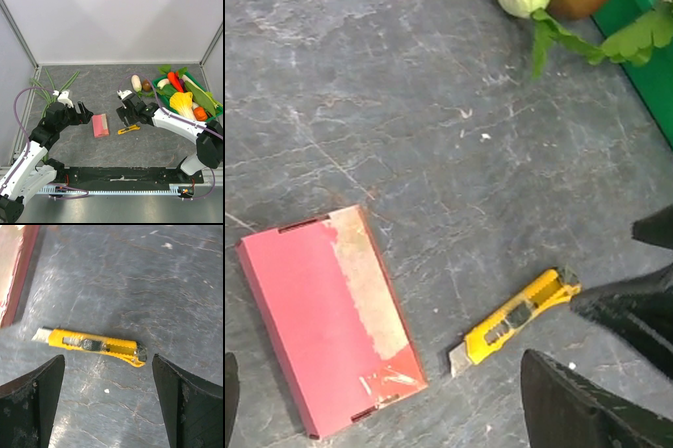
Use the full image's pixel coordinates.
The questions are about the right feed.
The express box near (334, 318): still ahead of the fingertips after they advance 20 cm in the direction they face?
[1] No [2] Yes
1

How far do I need to slide sideways to line up with the express box near (334, 318)?
[1] right: 3 cm [2] left: 3 cm
2

